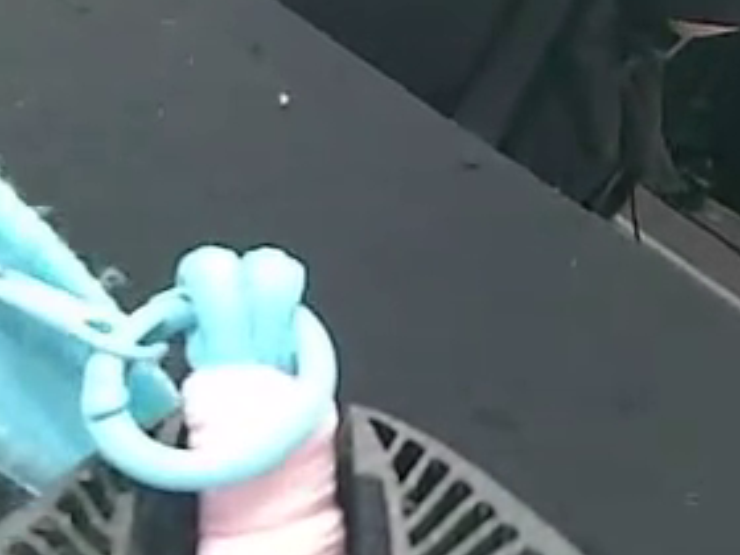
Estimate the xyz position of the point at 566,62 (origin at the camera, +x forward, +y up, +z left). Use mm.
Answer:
(772, 139, -127)

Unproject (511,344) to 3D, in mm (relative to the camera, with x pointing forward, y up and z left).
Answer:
(406, -23, -48)

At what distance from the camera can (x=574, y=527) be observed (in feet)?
1.203

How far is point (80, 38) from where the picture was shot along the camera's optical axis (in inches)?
17.49

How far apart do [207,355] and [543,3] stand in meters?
0.630

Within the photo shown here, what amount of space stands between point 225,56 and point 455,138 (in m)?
0.095

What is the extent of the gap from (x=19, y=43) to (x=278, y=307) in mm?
342

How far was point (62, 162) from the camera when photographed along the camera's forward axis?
40.4cm

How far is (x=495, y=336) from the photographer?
1.333 feet

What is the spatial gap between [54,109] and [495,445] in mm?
191

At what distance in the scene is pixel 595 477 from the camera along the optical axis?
38.0 cm

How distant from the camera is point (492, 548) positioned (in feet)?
0.350

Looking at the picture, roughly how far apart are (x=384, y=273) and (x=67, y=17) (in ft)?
0.523

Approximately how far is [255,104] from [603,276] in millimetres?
144

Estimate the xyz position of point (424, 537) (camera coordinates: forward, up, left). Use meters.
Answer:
(0.109, -0.023, -0.005)

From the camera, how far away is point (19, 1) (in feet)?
1.473

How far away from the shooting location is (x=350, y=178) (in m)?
0.436

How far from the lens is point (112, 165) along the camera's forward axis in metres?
0.409
